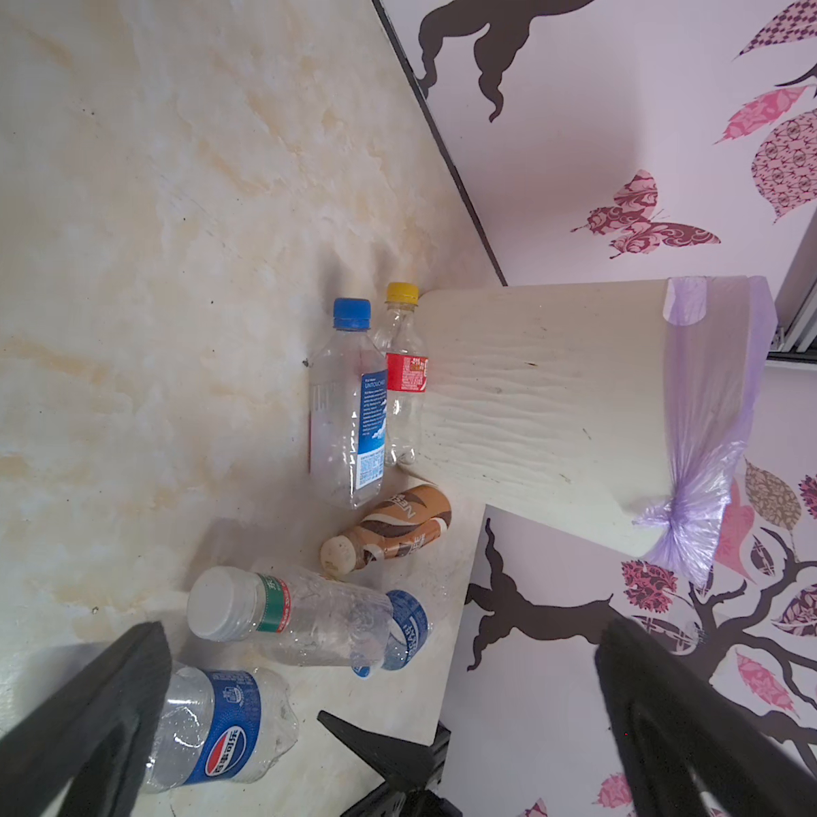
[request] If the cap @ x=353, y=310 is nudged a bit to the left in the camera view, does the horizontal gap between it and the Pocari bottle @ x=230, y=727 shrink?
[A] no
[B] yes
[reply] B
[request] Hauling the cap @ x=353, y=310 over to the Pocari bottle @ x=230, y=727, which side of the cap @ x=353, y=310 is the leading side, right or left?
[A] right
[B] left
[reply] B
